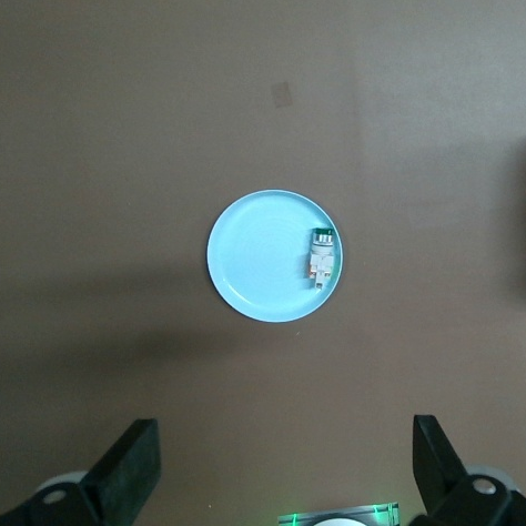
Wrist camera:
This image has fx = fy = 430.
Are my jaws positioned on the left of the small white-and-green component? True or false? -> true
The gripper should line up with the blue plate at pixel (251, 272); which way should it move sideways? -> left
